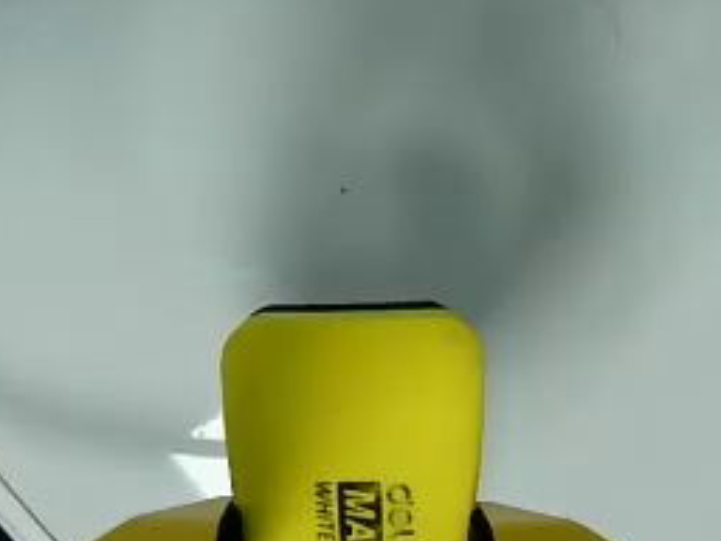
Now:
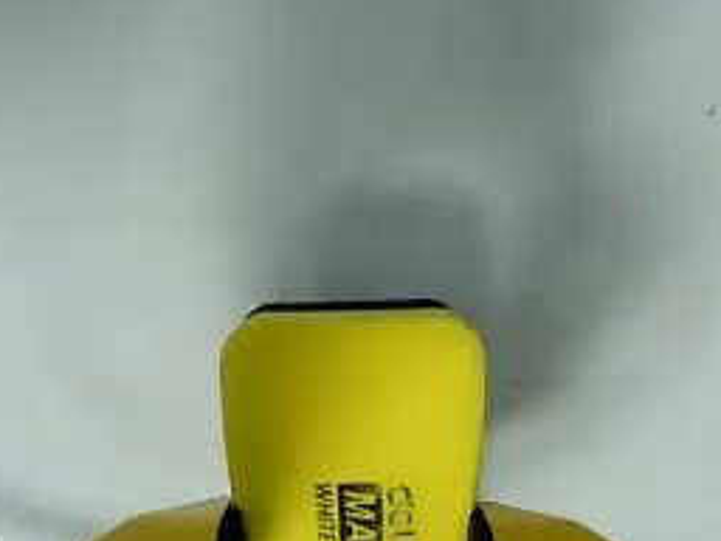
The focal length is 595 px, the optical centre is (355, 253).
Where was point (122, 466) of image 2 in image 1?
[32, 234]
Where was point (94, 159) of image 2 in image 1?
out of view
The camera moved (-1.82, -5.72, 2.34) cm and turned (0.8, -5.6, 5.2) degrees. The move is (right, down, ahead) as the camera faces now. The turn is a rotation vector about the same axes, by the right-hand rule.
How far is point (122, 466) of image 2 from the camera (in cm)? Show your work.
In image 1: (32, 234)
Lens distortion: too large to triangulate
Depth by eye ~ 15.7 cm
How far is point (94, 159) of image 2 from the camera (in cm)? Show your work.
In image 1: out of view, so can't triangulate
Depth by eye ~ 15.1 cm
